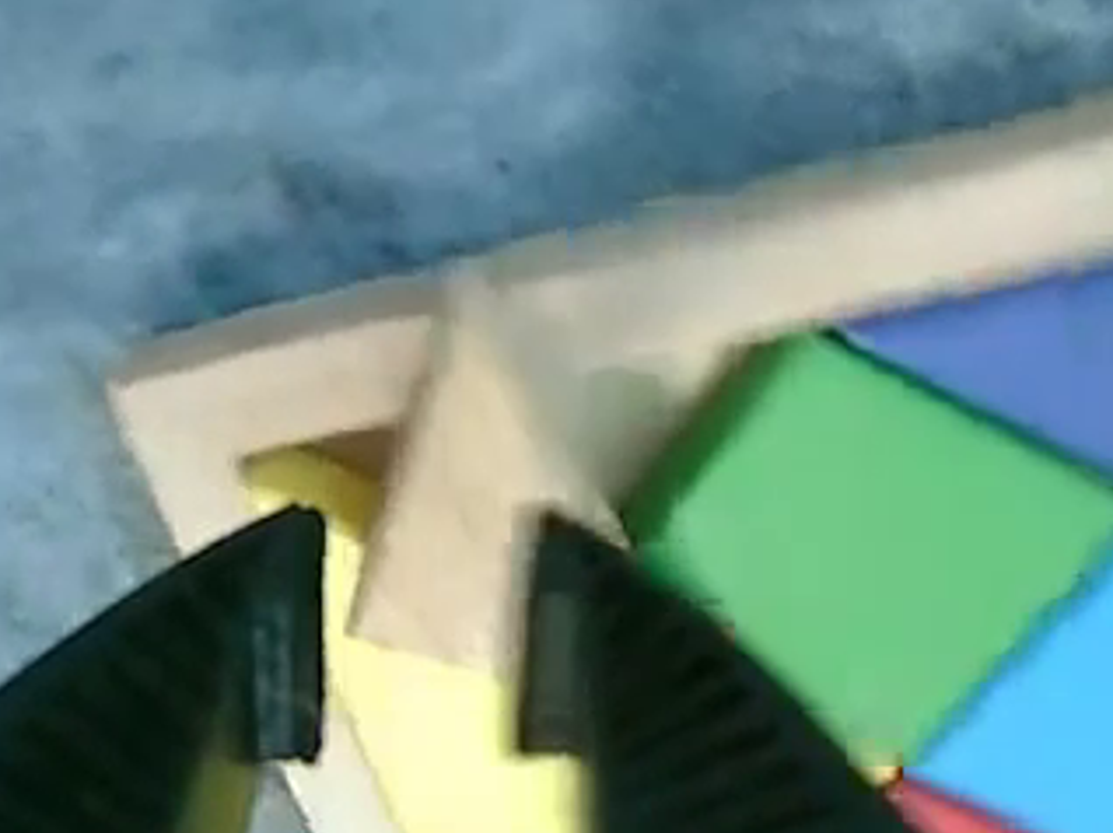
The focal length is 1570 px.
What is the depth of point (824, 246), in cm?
12.9
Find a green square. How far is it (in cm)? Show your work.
Position in the image: (876, 533)
Opposite edges: (722, 381), (1013, 644)
Apparent size = sqrt((1013 - 722)**2 + (644 - 381)**2) = 392 px
True size ~ 3.7 cm
Distance = focal length * true size / apparent size = 1570 * 3.7 / 392 = 14.8 cm
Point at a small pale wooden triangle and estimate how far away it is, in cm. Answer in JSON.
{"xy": [481, 463], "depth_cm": 13.7}
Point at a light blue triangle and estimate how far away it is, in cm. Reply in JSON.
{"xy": [1065, 750], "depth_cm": 14.9}
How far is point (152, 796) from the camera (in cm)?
9.5
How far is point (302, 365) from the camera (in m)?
0.138
